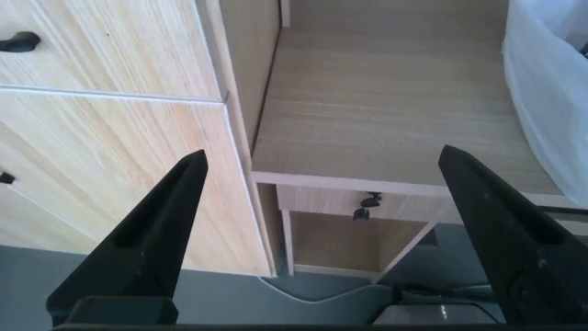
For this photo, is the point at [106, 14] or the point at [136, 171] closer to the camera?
The point at [106, 14].

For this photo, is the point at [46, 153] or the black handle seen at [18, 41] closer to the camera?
The black handle seen at [18, 41].

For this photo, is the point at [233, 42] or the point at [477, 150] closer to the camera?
The point at [233, 42].

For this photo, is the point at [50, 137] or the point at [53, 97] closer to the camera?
The point at [53, 97].

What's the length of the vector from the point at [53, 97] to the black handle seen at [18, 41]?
3.1 inches.

